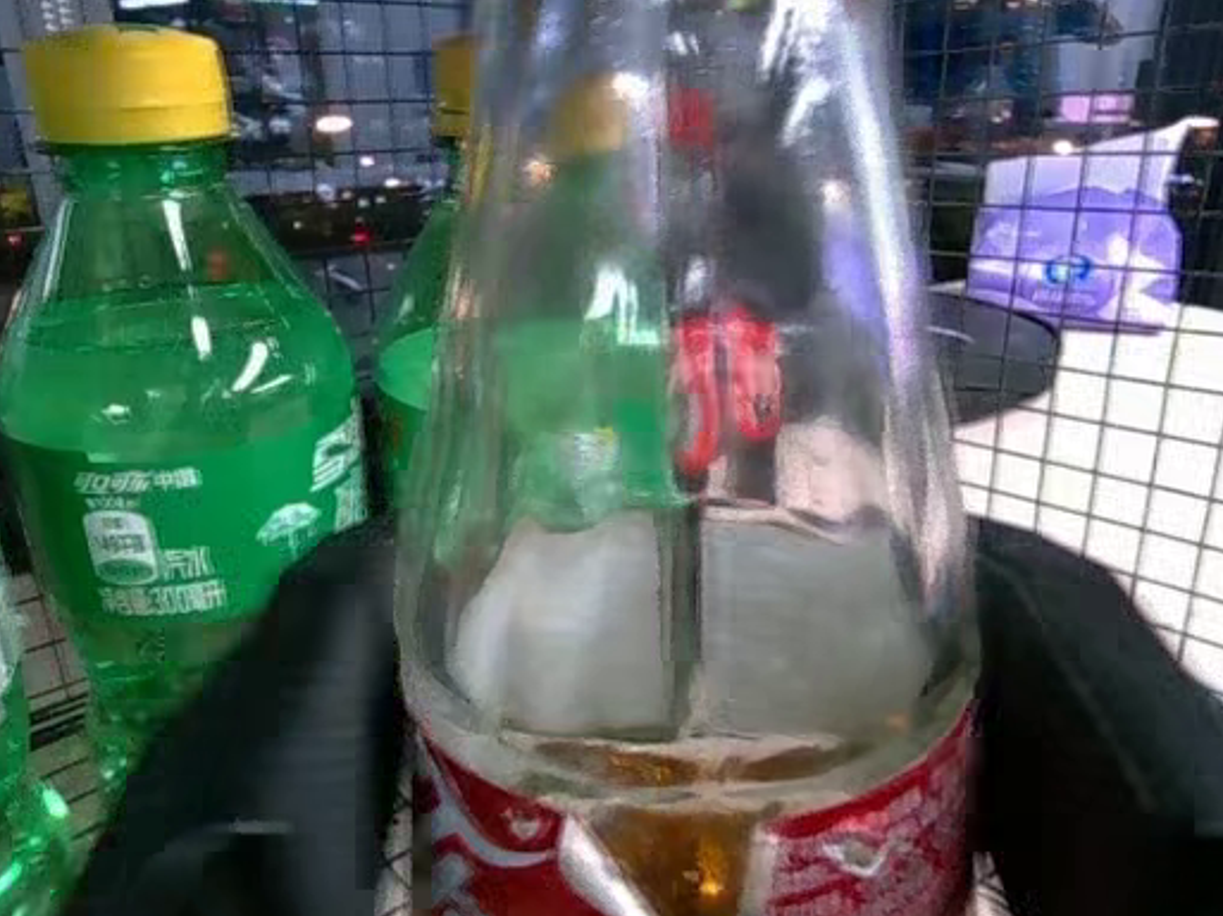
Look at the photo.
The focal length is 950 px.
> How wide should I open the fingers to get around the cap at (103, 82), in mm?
17mm
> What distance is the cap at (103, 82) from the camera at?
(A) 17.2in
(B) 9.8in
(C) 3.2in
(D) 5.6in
D
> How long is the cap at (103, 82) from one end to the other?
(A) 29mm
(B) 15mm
A
